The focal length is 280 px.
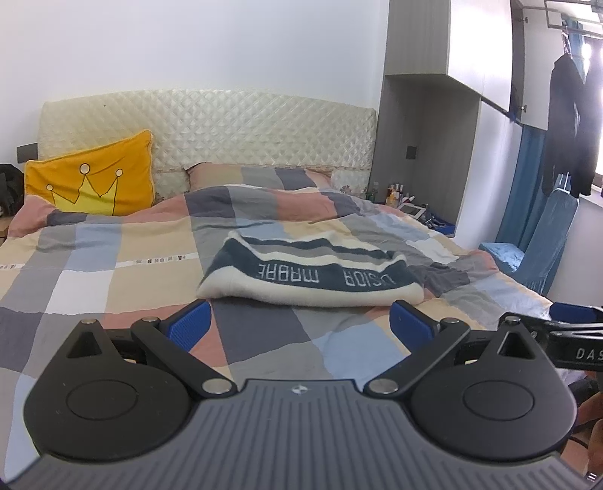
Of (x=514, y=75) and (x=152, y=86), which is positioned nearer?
(x=152, y=86)

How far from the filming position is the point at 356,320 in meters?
0.55

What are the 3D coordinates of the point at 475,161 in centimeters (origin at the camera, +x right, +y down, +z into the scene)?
(104.6, -45.8, 142.8)

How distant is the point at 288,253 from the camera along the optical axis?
675 mm

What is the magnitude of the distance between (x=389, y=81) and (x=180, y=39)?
1.20 meters

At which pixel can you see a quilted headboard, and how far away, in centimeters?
(211, 121), 119.7 centimeters

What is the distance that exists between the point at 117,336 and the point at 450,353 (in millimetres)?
110

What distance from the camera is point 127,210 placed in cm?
97.4

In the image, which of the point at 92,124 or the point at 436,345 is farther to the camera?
the point at 92,124

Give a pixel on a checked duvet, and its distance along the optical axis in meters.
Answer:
(113, 271), 0.622 meters

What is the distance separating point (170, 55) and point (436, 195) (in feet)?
5.70

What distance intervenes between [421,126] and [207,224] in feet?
4.99

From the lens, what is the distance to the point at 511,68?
1.34 metres

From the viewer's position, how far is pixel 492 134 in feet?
4.61

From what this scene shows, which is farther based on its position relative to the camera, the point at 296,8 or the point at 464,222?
the point at 464,222

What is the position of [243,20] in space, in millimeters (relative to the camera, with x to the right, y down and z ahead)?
(-298, -1109, 1115)

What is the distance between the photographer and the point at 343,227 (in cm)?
106.0

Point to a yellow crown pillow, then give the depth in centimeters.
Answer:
[94, 181], 91.8 centimeters

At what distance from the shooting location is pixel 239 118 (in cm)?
124.6

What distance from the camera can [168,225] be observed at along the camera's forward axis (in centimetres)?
88.7
